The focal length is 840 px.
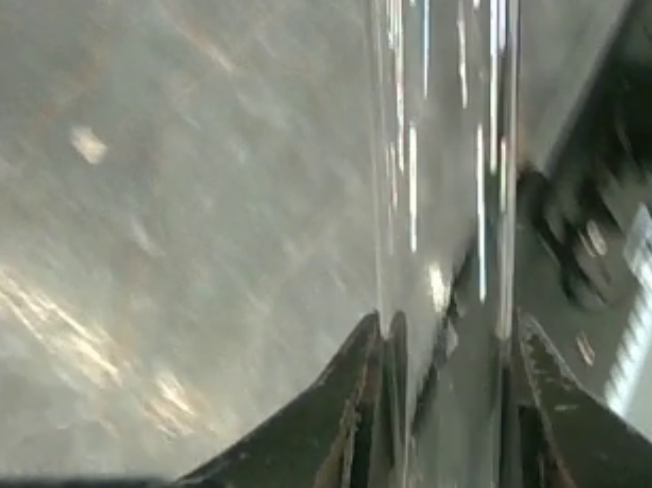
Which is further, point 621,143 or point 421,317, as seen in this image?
point 621,143

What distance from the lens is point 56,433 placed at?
253mm

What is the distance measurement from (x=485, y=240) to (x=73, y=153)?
0.597 ft

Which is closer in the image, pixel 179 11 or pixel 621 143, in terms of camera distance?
pixel 179 11

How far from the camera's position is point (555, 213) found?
1.270ft

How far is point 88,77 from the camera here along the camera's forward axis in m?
0.263

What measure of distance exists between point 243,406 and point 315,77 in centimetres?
12.2

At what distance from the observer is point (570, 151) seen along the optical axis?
39.8 centimetres

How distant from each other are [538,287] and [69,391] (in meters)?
0.216

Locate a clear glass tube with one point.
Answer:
[444,28]

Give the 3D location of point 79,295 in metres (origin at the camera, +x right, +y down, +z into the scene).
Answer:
(-0.071, 0.015, 0.258)

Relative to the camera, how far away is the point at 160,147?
276 millimetres

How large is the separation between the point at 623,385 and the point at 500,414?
1.120ft

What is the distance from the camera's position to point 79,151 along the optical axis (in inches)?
10.25

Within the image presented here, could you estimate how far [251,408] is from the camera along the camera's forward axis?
0.956 ft

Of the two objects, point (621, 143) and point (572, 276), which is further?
point (621, 143)

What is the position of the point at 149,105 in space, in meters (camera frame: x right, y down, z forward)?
(-0.055, -0.044, 0.275)

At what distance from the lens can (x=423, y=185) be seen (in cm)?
10.2
